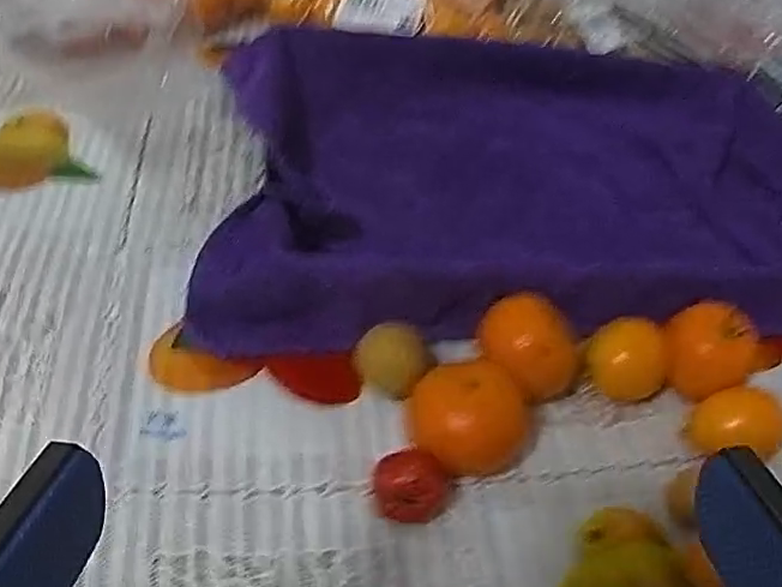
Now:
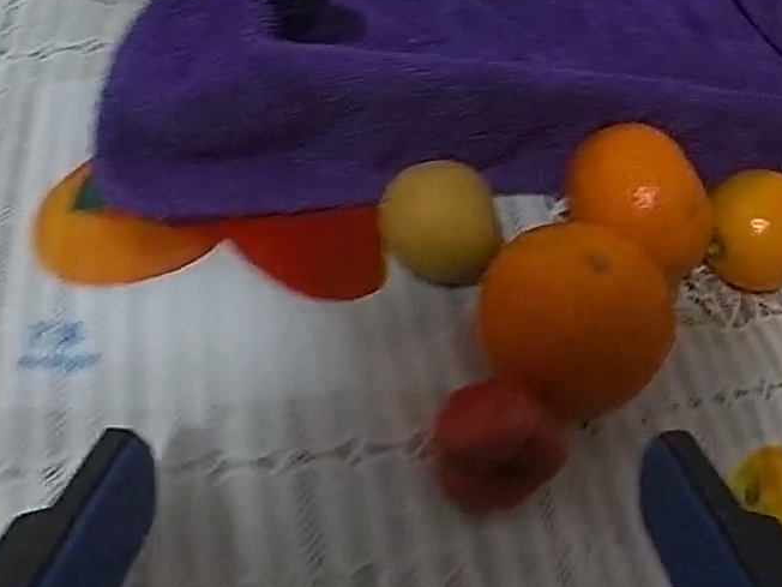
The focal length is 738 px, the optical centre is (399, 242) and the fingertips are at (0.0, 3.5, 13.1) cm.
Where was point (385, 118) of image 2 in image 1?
[364, 296]
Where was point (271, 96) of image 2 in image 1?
[290, 286]
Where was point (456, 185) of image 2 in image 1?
[397, 340]
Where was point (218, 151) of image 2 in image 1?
[259, 318]
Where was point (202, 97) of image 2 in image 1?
[248, 287]
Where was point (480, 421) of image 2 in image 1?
[390, 474]
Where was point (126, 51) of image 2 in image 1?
[202, 257]
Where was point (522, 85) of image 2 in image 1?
[454, 273]
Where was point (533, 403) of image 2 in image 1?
[427, 466]
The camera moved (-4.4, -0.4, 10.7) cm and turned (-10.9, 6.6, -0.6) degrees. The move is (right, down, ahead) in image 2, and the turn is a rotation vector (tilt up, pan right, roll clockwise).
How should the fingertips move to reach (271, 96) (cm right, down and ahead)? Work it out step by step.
Match in image 1: (290, 286)
Lens distortion: small
Corrected for the turn = (290, 286) rotated by (10.9, -6.6, 0.6) degrees = (200, 143)
Shift in x = 200 − 271 = -71 px
Pixels from centre = 200 − 399 = -199 px
Depth = (focal length × move right − pixels from centre × move ahead) ÷ shift = (738 × (-4.4) − (-199) × 10.7) ÷ (-71) = (-3247.2 − (-2129.3)) ÷ (-71) = -1117.9 ÷ (-71) = 15.7 cm
Right of the camera = (x − centre x) × depth ÷ focal length = (271 − 399) × 15.7 ÷ 738 = -2.7 cm
Down from the camera = (y − centre y) × depth ÷ focal length = (96 − 242) × 15.7 ÷ 738 = -3.1 cm
From the fingertips = (right, down, depth) − fingertips = (-2.7, -3.1, 15.7) − (0.0, 3.5, 13.1) = (-2.7, -6.6, 2.6) cm
Between the fingers? no
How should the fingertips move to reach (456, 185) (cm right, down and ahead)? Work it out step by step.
Match in image 1: (397, 340)
Lens distortion: small
Corrected for the turn = (397, 340) rotated by (10.9, -6.6, 0.6) degrees = (311, 199)
Shift in x = 311 − 456 = -145 px
Pixels from centre = 311 − 399 = -88 px
Depth = (focal length × move right − pixels from centre × move ahead) ÷ shift = (738 × (-4.4) − (-88) × 10.7) ÷ (-145) = (-3247.2 − (-941.6)) ÷ (-145) = -2305.6 ÷ (-145) = 15.9 cm
Right of the camera = (x − centre x) × depth ÷ focal length = (456 − 399) × 15.9 ÷ 738 = 1.2 cm
Down from the camera = (y − centre y) × depth ÷ focal length = (185 − 242) × 15.9 ÷ 738 = -1.2 cm
From the fingertips = (right, down, depth) − fingertips = (1.2, -1.2, 15.9) − (0.0, 3.5, 13.1) = (1.2, -4.7, 2.8) cm
Between the fingers? no
